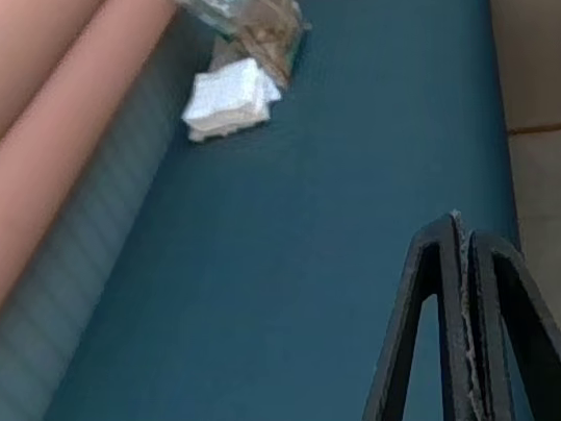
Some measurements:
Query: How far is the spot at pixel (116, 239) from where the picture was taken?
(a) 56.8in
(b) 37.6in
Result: (b)
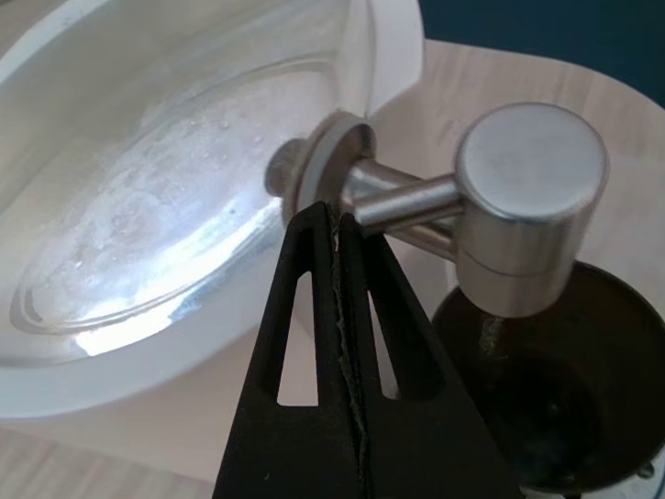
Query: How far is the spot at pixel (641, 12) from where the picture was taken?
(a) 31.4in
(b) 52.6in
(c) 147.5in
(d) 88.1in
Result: (a)
